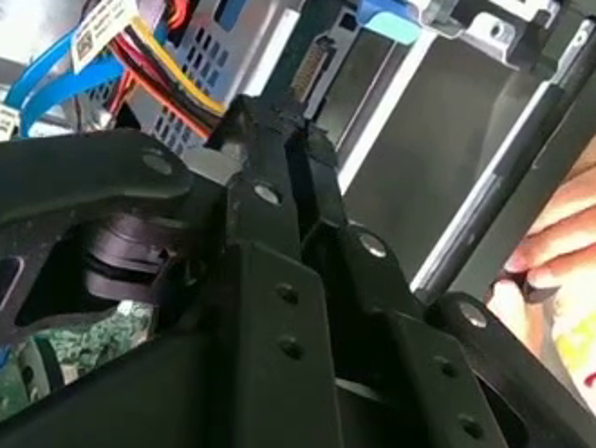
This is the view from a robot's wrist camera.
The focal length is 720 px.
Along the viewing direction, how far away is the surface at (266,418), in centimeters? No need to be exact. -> 7 centimeters
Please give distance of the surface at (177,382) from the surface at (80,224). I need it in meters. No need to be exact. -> 0.04 meters
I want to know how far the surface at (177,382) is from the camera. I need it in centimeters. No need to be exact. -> 8 centimeters
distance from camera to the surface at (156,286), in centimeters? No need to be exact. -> 11 centimeters
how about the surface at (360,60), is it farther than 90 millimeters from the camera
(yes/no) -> yes
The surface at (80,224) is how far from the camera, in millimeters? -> 106 millimeters
